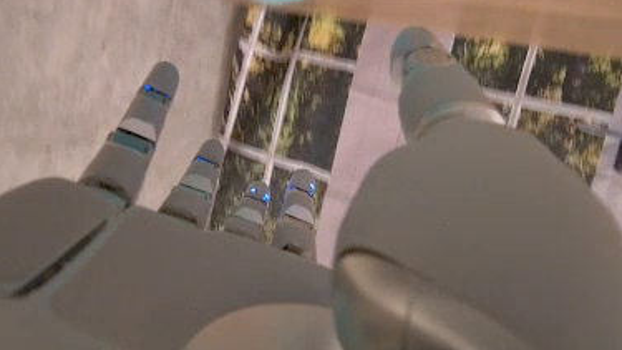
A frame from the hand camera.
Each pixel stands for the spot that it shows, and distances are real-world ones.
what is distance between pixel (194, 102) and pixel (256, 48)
169 millimeters
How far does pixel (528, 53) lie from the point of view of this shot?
594 millimeters
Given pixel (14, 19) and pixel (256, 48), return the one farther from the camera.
pixel (256, 48)
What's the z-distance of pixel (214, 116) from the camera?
817 millimeters
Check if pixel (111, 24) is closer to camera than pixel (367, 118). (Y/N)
Y
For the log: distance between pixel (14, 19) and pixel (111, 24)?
141 millimeters
